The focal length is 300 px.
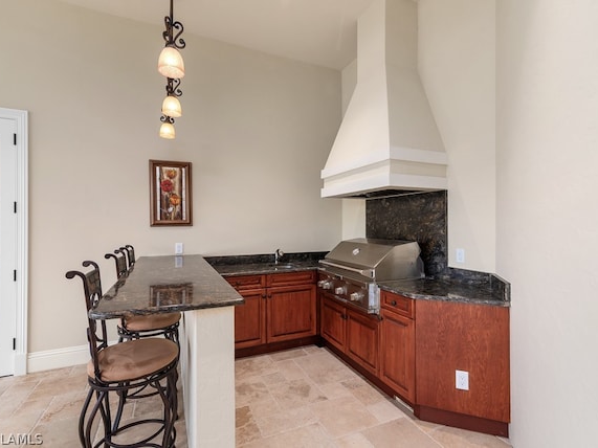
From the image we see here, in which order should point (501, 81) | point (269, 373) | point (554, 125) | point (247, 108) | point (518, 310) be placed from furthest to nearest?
1. point (247, 108)
2. point (269, 373)
3. point (501, 81)
4. point (518, 310)
5. point (554, 125)

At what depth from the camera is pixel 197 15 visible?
9.90ft

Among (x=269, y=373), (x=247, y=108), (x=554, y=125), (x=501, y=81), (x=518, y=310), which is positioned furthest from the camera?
(x=247, y=108)

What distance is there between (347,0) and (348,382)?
135 inches

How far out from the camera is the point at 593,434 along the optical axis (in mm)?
1038

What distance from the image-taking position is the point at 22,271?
9.04ft

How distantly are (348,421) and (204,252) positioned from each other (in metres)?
2.20

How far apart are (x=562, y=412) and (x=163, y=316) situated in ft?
7.67

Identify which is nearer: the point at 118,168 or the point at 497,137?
the point at 497,137

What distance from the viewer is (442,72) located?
260 cm

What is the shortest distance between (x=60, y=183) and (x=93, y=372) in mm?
2217

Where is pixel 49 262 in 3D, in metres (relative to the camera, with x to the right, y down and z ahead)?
(-2.32, 0.36, 2.87)

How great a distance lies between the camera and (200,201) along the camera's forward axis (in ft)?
11.2

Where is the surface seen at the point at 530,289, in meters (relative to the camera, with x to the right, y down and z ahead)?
(1.22, 0.34, 1.59)

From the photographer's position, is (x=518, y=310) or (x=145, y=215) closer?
(x=518, y=310)

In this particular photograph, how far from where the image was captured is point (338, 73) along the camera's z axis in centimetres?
416

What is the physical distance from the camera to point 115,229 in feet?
10.1

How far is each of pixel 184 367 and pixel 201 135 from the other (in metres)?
2.39

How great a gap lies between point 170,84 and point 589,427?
2898mm

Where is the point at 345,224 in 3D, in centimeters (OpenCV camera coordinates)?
(62, 1, 411)

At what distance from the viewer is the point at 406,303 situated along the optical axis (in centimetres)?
213

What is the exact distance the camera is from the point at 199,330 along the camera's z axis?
1384 mm
